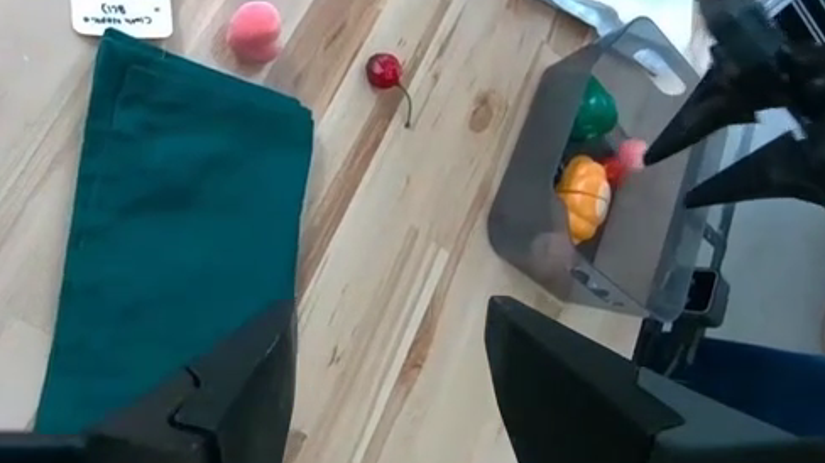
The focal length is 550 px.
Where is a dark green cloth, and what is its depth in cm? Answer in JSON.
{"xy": [196, 149], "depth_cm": 30.3}
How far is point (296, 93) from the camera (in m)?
0.347
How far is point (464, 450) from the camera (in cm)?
39.5
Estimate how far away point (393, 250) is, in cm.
37.5
